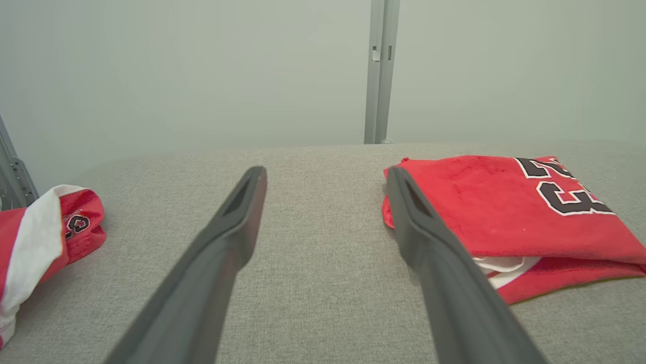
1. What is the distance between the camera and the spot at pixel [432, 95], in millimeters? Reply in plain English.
Along the camera's viewing axis, the spot at pixel [432, 95] is 835 mm out.
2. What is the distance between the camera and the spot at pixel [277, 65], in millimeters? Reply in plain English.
Along the camera's viewing axis, the spot at pixel [277, 65] is 752 mm out.
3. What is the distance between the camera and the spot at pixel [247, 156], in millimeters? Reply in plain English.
Along the camera's viewing axis, the spot at pixel [247, 156] is 491 mm out.
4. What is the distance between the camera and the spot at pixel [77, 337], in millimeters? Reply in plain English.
Along the camera's viewing axis, the spot at pixel [77, 337] is 232 mm out.
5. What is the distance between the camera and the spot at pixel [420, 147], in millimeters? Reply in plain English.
Along the camera's viewing axis, the spot at pixel [420, 147] is 532 mm out.
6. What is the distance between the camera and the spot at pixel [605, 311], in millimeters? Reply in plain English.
Along the camera's viewing axis, the spot at pixel [605, 311] is 251 mm out.
